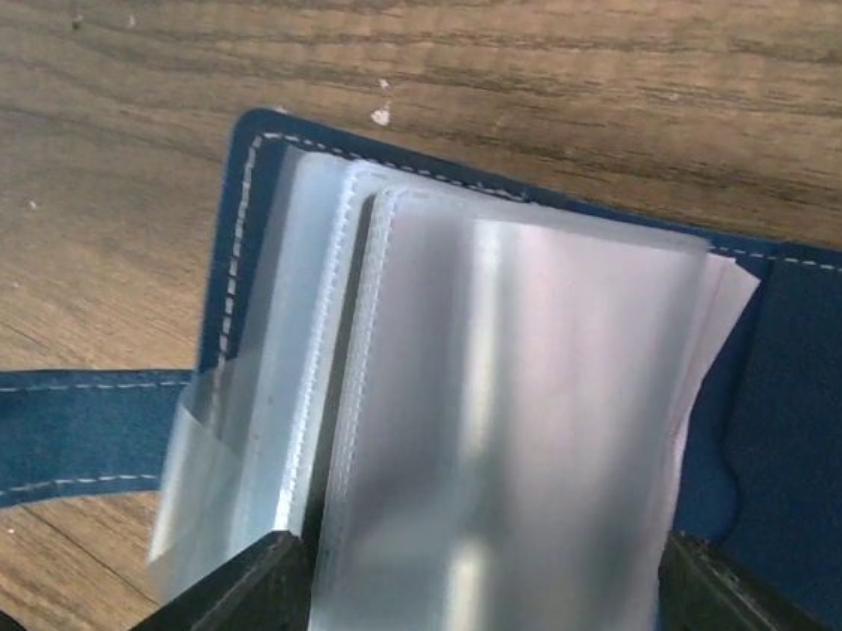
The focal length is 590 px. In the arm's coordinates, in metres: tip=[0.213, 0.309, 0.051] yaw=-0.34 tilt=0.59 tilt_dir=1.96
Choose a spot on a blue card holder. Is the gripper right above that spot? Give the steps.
Blue card holder: pixel (818, 474)
Spot straight below the gripper: (488, 567)
Gap right in the picture ≈ 0.051 m
Gap up in the picture ≈ 0.013 m
Picture right, in the arm's axes = (cos(yaw), sin(yaw)) = (cos(-0.34), sin(-0.34)) = (0.943, -0.333)
Picture up, in the arm's axes = (-sin(yaw), cos(yaw)) = (0.333, 0.943)
Move = gap right * picture right + gap up * picture up = 0.051 * (0.943, -0.333) + 0.013 * (0.333, 0.943) = (0.052, -0.005) m
Goal = tip + move = (0.213, 0.309) + (0.052, -0.005) = (0.265, 0.304) m
Length of the move = sqrt(0.052^2 + (-0.005)^2) = 0.052 m
Lined up (within 0.02 m)? 0.052 >= 0.02, so no
